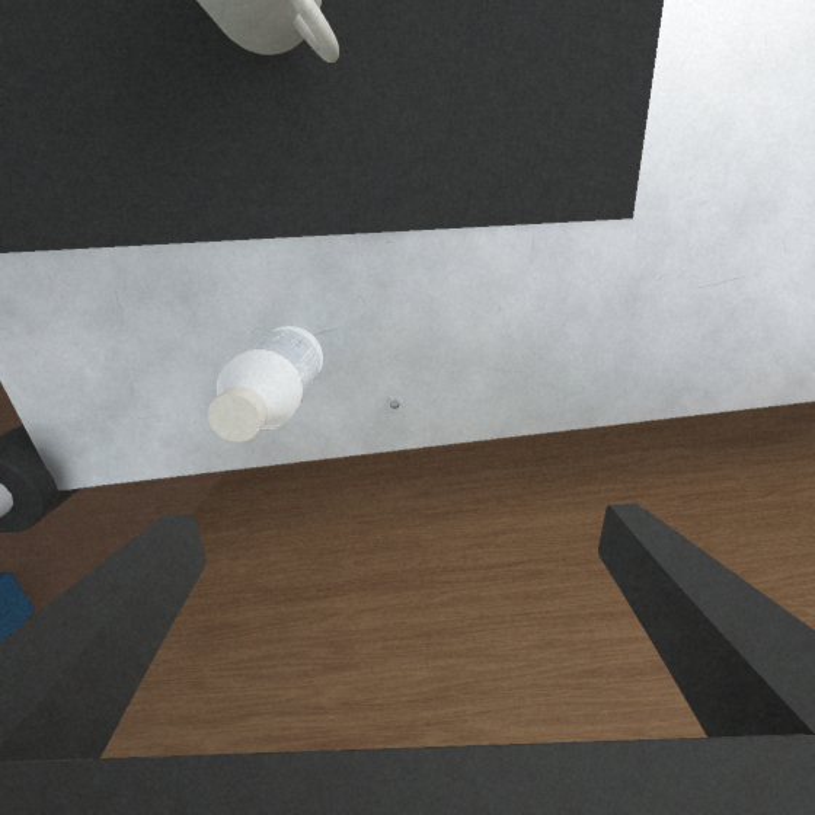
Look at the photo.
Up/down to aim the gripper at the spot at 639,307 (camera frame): Up.
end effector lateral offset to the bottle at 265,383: 8.3 centimetres to the left.
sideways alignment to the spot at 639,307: 20.5 centimetres to the right.
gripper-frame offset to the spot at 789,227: 31.1 centimetres to the right, then 8.3 centimetres up, then 26.1 centimetres forward.
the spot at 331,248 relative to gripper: 5.4 centimetres to the left, then 6.7 centimetres up, then 26.5 centimetres forward.
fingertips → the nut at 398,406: 26.9 centimetres.
